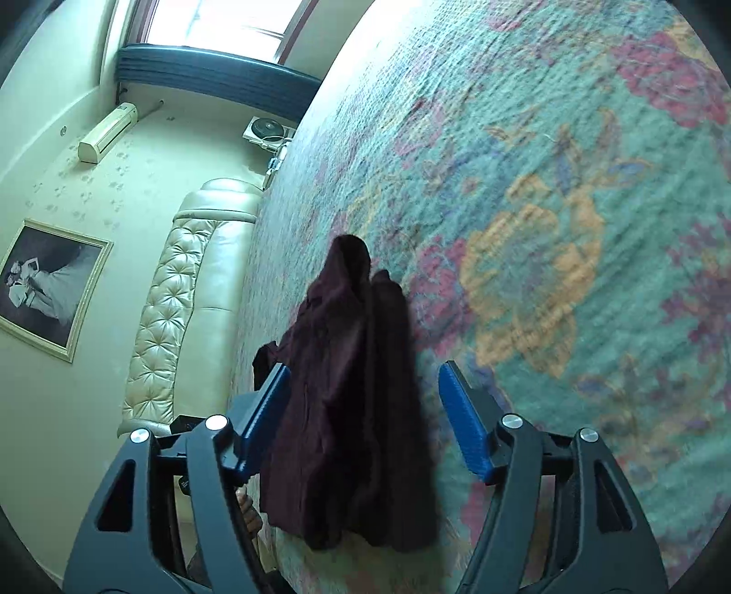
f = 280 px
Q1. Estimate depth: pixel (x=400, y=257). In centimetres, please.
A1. 19.9cm

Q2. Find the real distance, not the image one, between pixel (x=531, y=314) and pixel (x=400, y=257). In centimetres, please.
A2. 11.4cm

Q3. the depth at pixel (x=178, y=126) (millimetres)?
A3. 2020mm

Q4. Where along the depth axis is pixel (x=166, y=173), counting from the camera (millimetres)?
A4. 1761mm

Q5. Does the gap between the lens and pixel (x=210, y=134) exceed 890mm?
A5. yep

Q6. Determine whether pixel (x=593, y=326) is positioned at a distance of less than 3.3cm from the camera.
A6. nope

